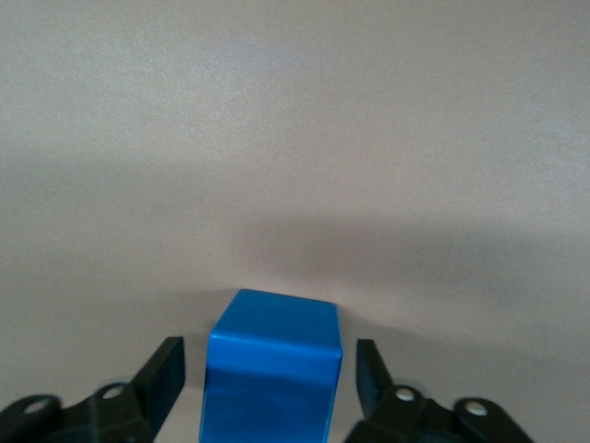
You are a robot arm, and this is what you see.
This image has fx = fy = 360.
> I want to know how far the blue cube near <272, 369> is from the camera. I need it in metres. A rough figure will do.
0.13 metres
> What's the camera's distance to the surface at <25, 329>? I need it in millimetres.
186 millimetres
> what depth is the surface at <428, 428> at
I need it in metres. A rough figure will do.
0.10 metres
